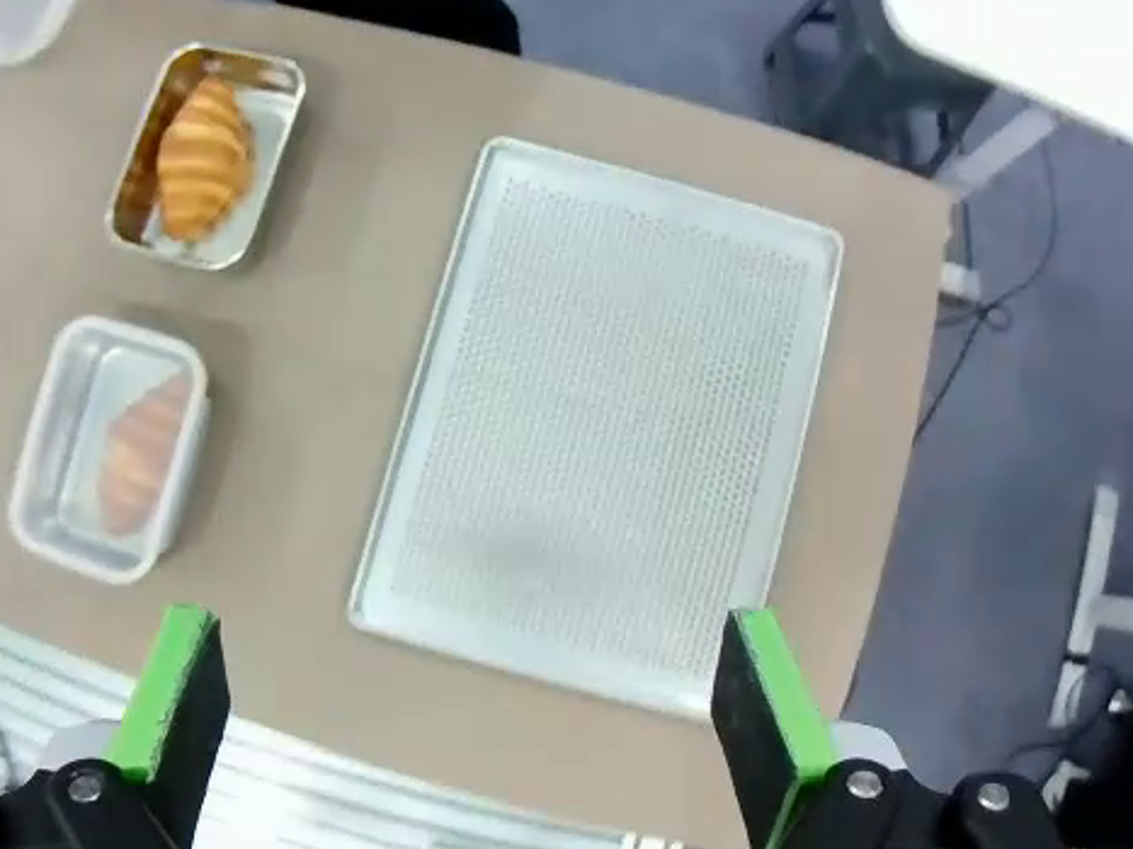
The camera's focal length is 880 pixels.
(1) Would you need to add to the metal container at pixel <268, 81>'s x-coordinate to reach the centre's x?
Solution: yes
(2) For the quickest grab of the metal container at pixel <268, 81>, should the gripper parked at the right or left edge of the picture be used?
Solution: left
